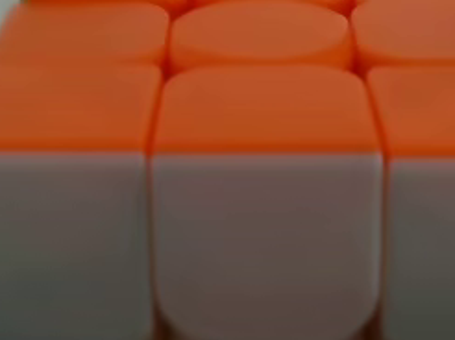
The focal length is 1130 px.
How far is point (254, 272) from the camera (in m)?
0.09
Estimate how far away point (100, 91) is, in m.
0.09
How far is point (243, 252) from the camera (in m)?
0.09
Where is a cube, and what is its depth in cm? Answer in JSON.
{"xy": [267, 150], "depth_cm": 8.3}
